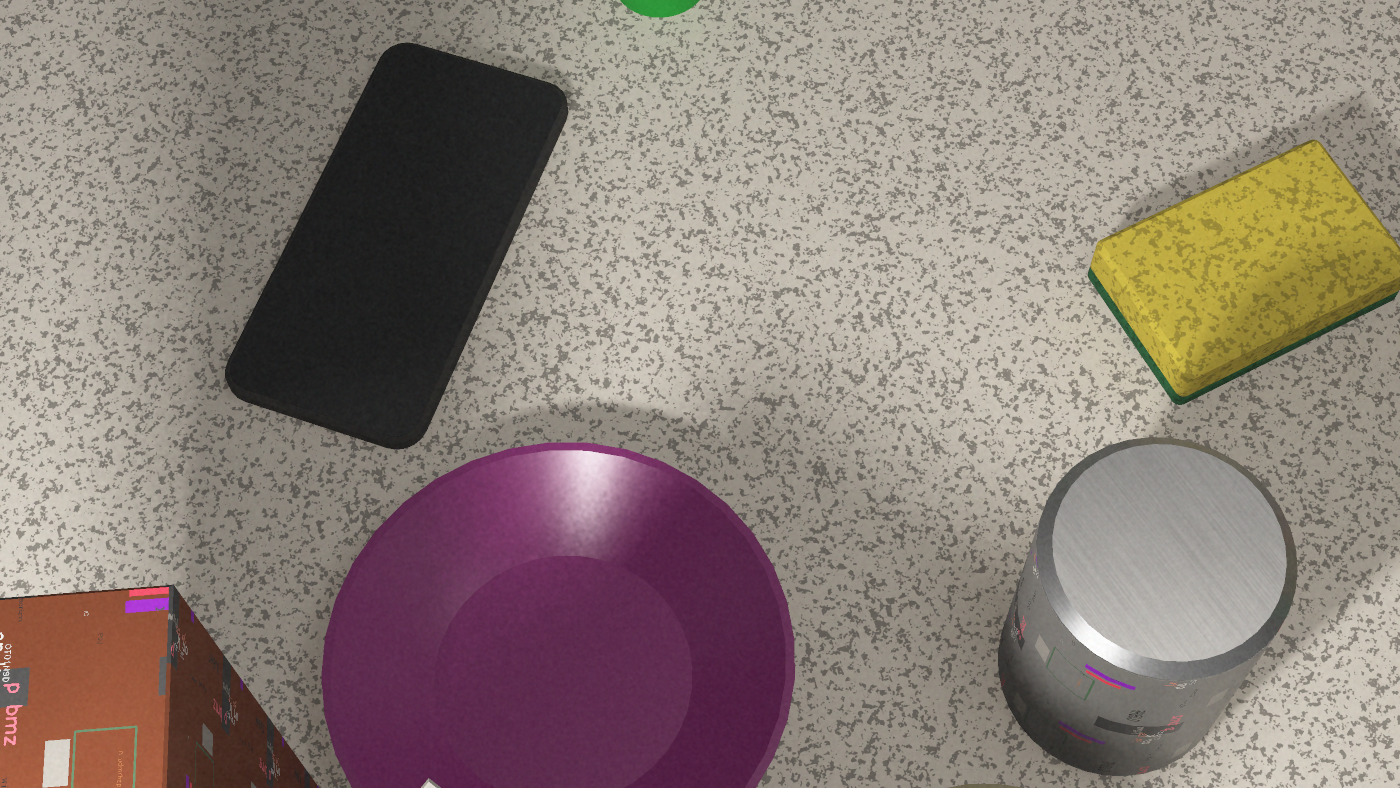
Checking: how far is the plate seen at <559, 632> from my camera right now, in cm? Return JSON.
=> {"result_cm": 69.9}
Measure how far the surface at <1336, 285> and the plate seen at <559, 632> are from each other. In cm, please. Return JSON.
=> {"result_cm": 29.3}
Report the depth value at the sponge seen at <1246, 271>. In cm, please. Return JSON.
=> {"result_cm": 72.9}
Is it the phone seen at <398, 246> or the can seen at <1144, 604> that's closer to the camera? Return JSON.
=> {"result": "can"}
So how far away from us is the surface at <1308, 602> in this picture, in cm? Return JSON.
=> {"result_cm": 70.2}
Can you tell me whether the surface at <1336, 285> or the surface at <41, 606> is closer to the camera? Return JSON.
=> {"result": "surface at <41, 606>"}
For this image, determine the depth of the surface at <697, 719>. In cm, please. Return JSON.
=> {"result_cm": 68.3}
